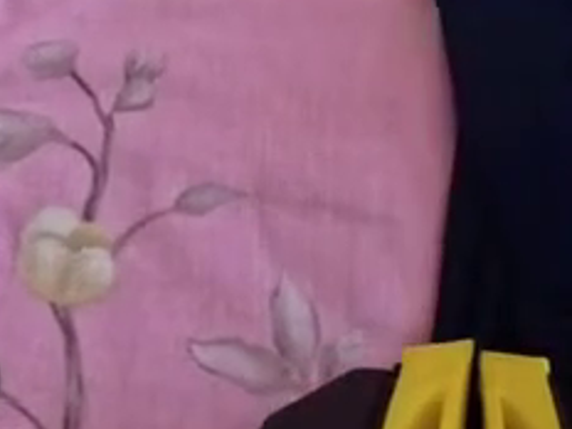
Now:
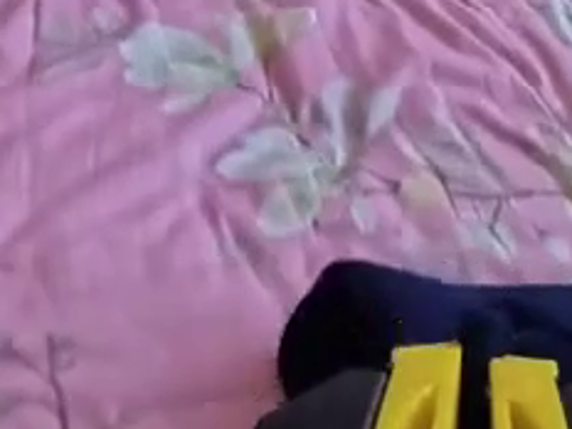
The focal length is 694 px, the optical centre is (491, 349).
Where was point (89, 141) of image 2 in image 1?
out of view
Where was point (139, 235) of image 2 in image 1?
out of view
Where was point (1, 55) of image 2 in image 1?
out of view
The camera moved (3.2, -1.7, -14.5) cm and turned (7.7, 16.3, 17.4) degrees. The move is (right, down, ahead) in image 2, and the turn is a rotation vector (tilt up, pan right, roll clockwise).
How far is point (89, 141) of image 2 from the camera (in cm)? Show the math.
In image 1: out of view, so can't triangulate
Estimated depth ~ 39.4 cm
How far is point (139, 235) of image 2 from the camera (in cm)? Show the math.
In image 1: out of view, so can't triangulate
Estimated depth ~ 36.7 cm
